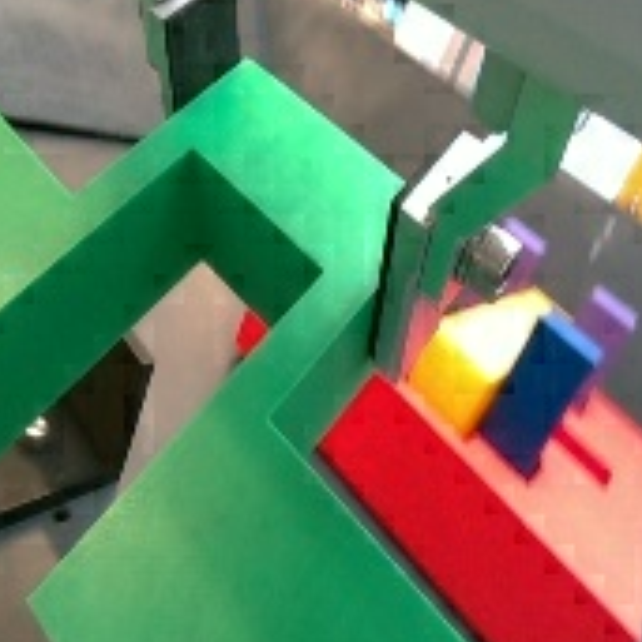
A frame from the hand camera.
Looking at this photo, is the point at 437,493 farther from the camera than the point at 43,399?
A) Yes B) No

A

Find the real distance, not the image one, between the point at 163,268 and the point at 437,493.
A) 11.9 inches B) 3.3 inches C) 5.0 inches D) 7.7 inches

D

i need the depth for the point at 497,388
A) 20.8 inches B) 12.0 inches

B

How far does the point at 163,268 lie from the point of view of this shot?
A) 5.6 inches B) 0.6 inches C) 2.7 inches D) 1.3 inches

A

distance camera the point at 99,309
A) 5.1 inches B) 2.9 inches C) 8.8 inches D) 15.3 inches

A

